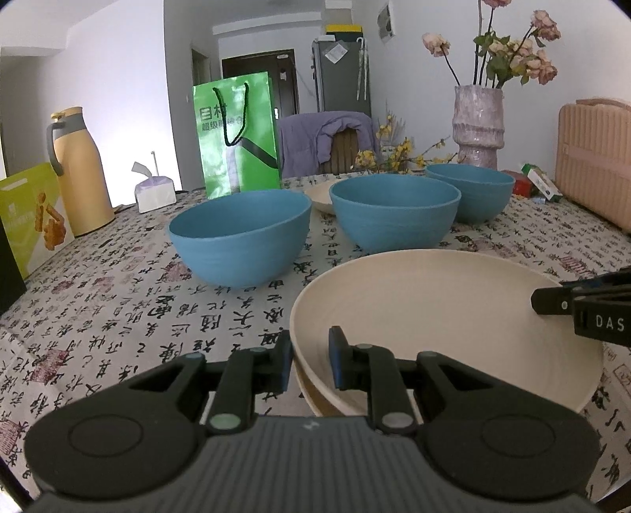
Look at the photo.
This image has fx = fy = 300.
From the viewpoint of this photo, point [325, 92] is 114 inches away.
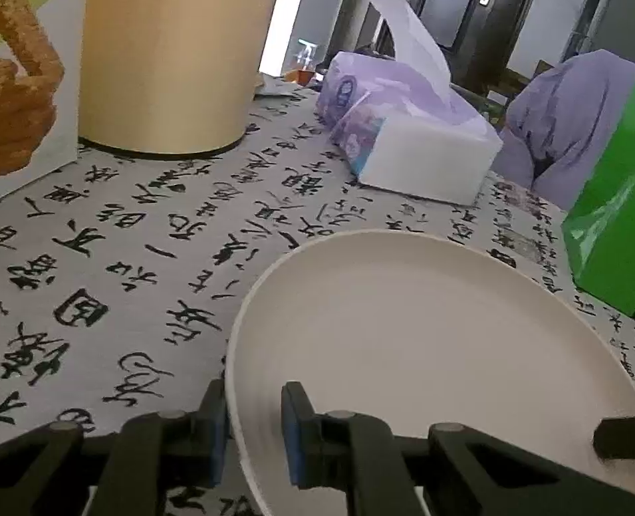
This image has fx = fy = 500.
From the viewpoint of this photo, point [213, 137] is 12 inches away.
